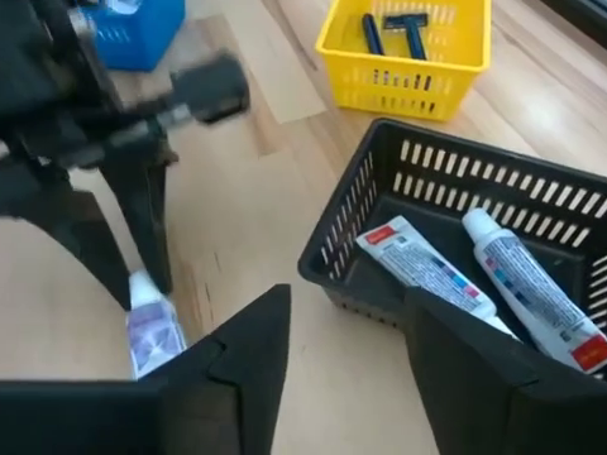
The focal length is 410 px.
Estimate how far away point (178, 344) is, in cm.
19.6
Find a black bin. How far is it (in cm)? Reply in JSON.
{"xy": [591, 221], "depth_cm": 22.4}
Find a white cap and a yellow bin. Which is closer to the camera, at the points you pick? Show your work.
White cap: pixel (147, 295), depth: about 20.7 cm
Yellow bin: pixel (393, 84), depth: about 28.4 cm
Depths: 20.7 < 28.4
Answer: white cap
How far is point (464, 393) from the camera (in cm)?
7.2
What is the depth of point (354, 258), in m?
0.243
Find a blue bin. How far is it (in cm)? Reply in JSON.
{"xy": [135, 36], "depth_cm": 32.3}
